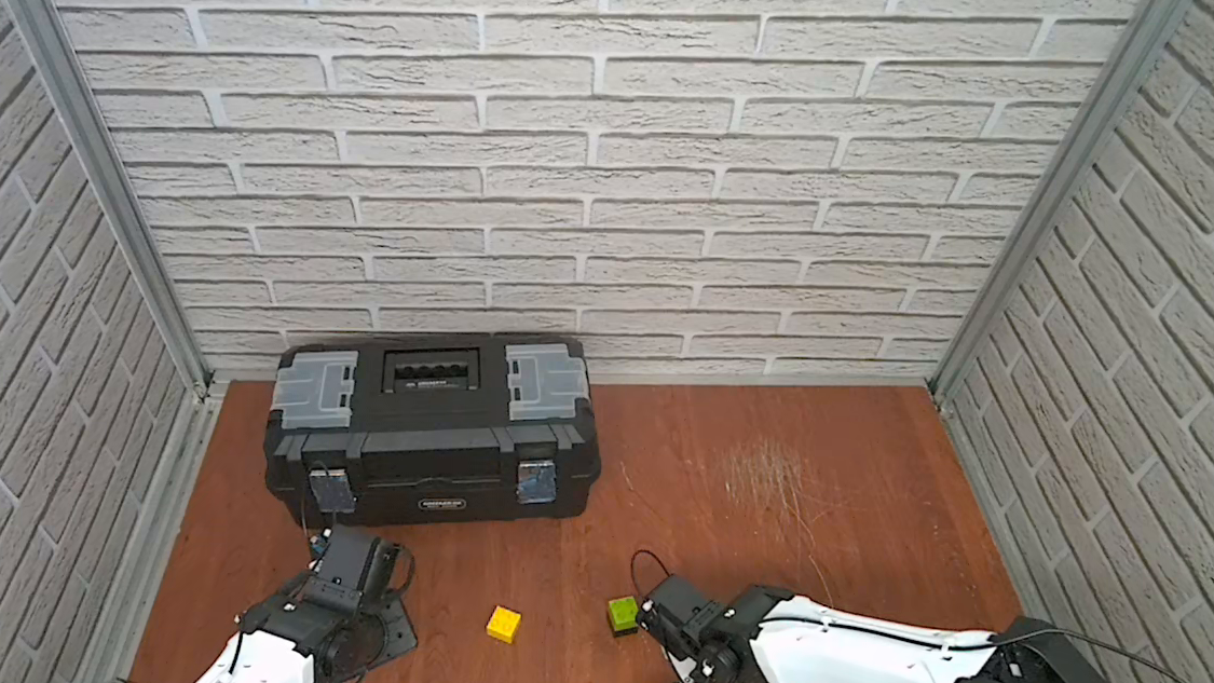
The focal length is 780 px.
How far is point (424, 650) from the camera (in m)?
0.94
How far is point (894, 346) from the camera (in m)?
1.23
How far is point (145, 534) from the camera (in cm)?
110.2
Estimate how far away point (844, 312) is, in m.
1.18
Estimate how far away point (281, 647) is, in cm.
58.0
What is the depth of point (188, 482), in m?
1.12
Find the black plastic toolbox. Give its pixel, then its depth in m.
(425, 431), 0.934 m
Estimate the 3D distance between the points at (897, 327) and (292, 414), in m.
0.90
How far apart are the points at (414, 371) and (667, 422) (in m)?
0.40
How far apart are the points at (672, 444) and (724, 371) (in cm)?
19.6
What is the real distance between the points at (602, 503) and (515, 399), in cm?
21.2
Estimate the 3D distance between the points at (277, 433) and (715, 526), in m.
0.58
